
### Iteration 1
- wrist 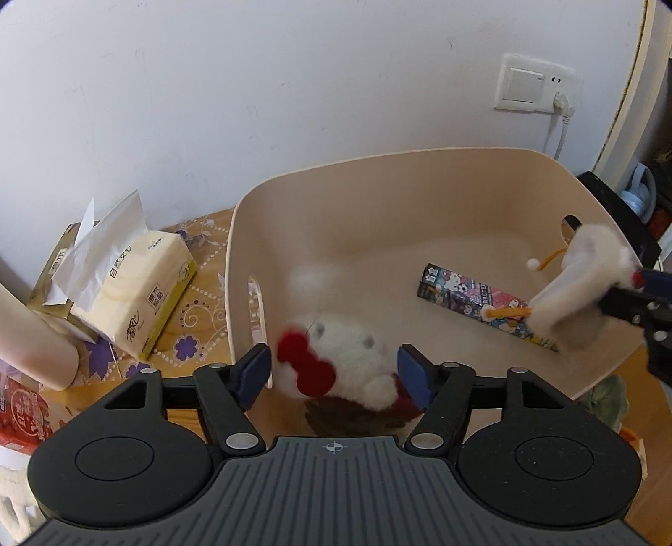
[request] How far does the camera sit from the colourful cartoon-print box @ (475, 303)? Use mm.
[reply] 256 mm

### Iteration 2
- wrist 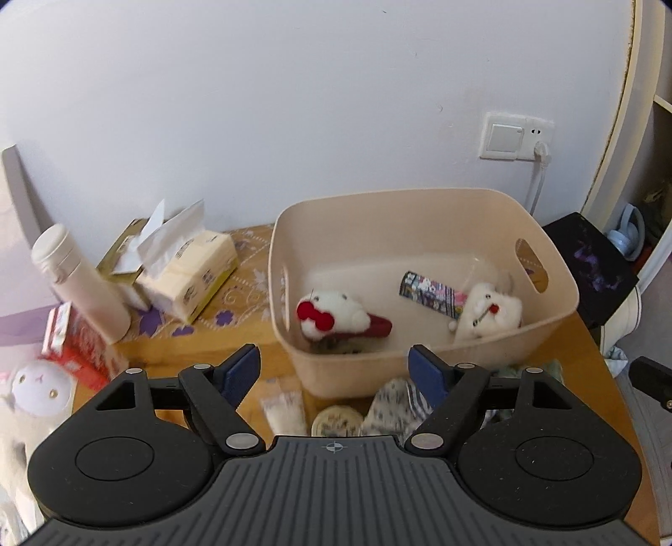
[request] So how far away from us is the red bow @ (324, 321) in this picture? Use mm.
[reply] 289 mm
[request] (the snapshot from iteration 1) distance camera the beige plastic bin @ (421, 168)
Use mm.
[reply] 243 mm
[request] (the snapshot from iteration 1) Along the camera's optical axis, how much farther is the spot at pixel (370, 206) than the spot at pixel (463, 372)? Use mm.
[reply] 166 mm
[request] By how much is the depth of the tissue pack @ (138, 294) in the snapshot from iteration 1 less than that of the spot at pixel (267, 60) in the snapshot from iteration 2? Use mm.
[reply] 86 mm
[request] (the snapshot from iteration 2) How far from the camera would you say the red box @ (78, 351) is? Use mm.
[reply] 232 mm
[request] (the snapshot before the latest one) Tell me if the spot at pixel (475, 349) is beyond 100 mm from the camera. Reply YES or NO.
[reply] YES
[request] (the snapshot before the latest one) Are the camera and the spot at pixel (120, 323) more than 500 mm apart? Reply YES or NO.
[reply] NO
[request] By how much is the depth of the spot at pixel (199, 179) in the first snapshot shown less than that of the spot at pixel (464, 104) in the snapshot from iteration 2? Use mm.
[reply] 74 mm
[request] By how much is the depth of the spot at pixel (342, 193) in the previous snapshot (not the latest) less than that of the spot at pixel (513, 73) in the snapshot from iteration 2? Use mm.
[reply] 122 mm
